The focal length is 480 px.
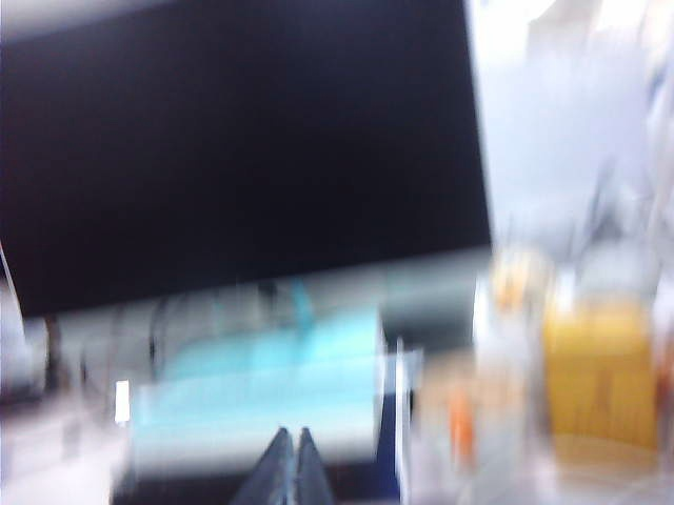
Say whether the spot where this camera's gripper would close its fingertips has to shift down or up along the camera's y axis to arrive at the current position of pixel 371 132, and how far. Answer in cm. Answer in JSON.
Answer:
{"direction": "up", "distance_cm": 15.7}

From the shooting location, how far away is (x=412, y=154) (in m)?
0.481

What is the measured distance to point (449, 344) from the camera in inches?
27.26

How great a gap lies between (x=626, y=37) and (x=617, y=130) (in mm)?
124

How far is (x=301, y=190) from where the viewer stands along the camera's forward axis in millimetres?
500

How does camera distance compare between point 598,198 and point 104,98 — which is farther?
point 598,198

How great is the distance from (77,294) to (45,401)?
0.374 meters

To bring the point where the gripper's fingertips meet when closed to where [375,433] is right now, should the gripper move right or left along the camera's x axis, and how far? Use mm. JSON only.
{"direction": "right", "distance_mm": 40}

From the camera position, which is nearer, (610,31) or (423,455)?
(423,455)

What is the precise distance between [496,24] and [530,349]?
0.459 m

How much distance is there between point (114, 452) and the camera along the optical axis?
2.127 ft

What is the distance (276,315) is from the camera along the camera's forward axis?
2.130ft

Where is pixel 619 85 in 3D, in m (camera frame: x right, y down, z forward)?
(0.382, -0.228, 0.664)

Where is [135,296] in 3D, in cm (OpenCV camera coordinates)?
(-23.2, 5.1, 53.8)

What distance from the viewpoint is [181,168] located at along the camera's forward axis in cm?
50.6

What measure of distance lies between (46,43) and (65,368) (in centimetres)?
58.0

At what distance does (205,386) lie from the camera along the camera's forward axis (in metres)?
0.556

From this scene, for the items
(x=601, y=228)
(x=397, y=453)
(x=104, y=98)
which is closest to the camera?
(x=397, y=453)

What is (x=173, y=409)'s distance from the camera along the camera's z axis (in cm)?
51.0

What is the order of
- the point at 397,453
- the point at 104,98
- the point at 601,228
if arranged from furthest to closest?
the point at 601,228 → the point at 104,98 → the point at 397,453

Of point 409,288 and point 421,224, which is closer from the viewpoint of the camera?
point 421,224

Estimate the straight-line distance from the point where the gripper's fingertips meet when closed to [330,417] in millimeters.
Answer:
395

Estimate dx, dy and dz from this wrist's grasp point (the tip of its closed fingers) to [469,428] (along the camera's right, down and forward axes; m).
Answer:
(0.116, 0.114, 0.312)

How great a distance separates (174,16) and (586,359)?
1.652 ft

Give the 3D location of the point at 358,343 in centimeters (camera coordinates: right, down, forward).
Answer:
(1.9, 11.5, 59.3)

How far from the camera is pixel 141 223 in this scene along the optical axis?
0.521 m

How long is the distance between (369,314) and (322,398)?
23.2cm
